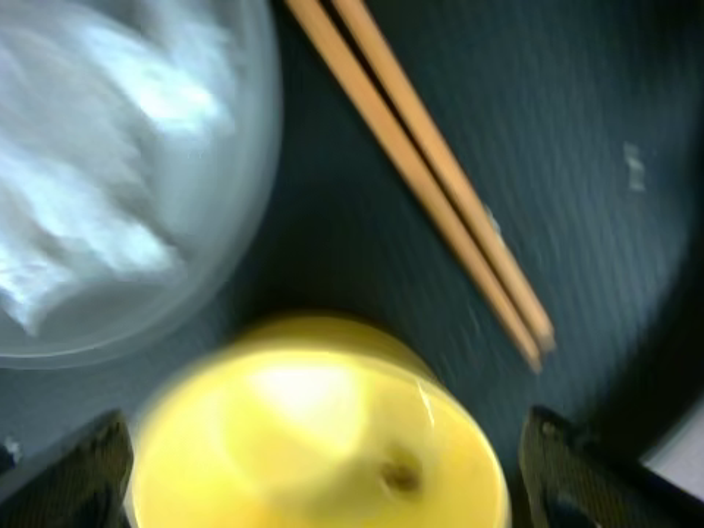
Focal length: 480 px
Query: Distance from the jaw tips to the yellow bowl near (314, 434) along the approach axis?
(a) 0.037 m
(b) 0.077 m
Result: (b)
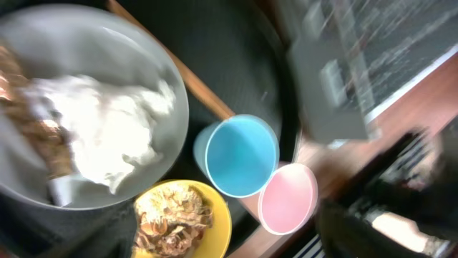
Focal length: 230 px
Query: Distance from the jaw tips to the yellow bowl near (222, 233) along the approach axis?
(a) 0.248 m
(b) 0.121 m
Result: (b)
